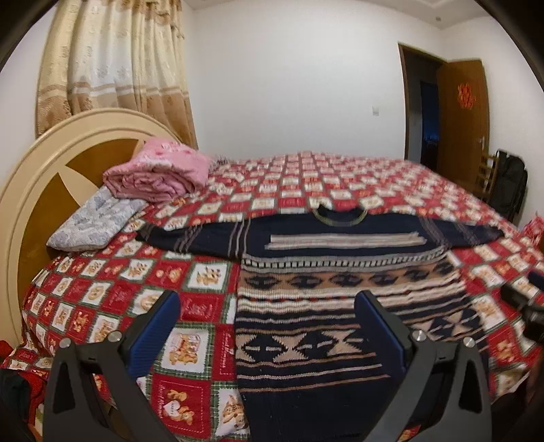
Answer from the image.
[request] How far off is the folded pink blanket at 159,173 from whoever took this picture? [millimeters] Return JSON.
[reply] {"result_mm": 813}
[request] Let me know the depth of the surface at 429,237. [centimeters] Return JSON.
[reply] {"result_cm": 42}
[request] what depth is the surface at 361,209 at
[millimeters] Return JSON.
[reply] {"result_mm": 565}
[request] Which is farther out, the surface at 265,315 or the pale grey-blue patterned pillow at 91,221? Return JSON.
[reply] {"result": "pale grey-blue patterned pillow at 91,221"}
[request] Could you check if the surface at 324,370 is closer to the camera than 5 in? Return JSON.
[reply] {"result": false}
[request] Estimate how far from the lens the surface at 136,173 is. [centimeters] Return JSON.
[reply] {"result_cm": 78}
